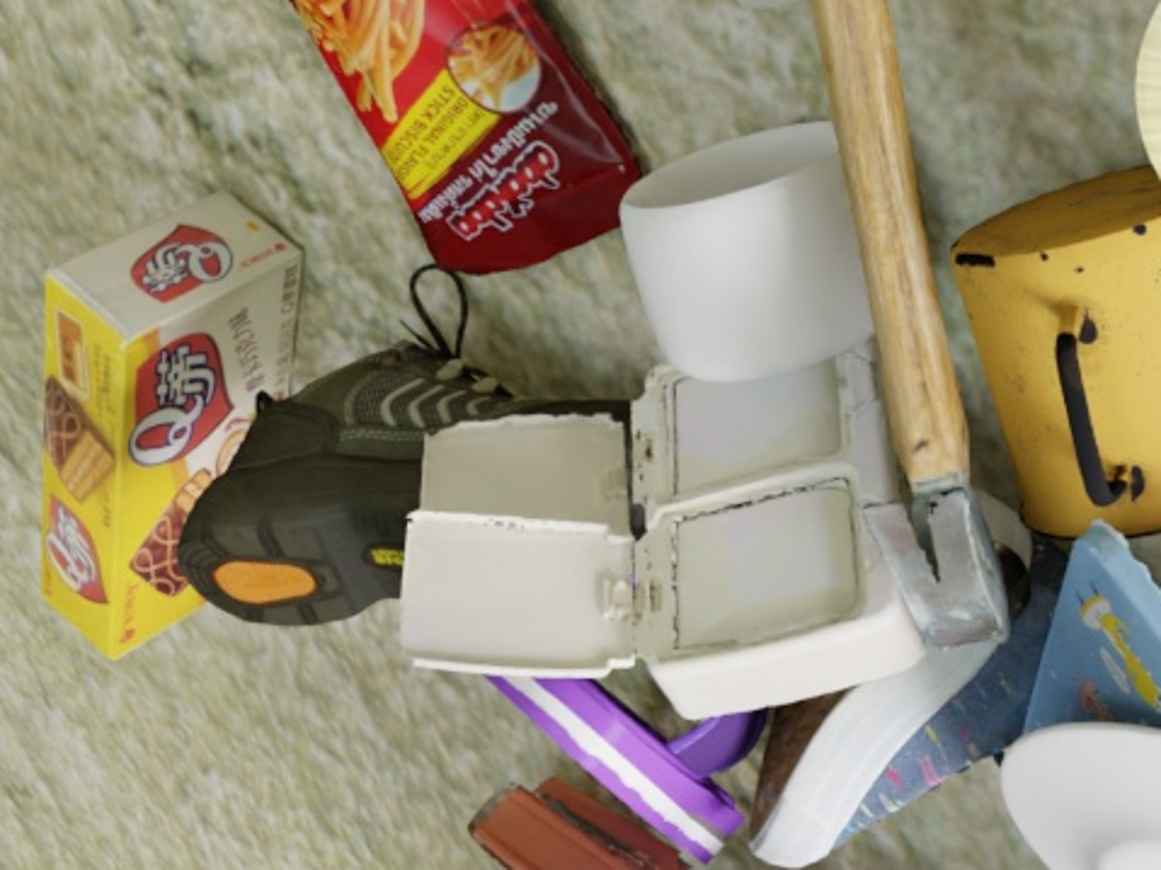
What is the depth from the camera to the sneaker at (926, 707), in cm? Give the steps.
Opposite edges: (1062, 548), (760, 862)
True size across the view ≈ 16.8 cm
Size in the image = √((1062 - 760)² + (862 - 548)²) = 436 px
Focal length ≈ 2220 px
Distance from the camera = focal length × true size / size in the image = 2220 × 16.8 / 436 = 85.5 cm
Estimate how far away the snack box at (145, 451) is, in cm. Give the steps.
Opposite edges: (177, 214), (163, 632)
True size across the view ≈ 21.0 cm
Size in the image = √((177 - 163)² + (632 - 214)²) = 418 px
Distance from the camera = focal length × true size / size in the image = 2220 × 21.0 / 418 = 111.5 cm
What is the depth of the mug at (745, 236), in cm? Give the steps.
Opposite edges: (717, 143), (777, 373)
True size across the view ≈ 8.6 cm
Size in the image = √((777 - 717)² + (373 - 143)²) = 238 px
Distance from the camera = focal length × true size / size in the image = 2220 × 8.6 / 238 = 80.2 cm
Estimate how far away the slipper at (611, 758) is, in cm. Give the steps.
Opposite edges: (486, 676), (762, 730)
True size across the view ≈ 11.4 cm
Size in the image = √((762 - 486)² + (730 - 676)²) = 281 px
Distance from the camera = focal length × true size / size in the image = 2220 × 11.4 / 281 = 90.1 cm
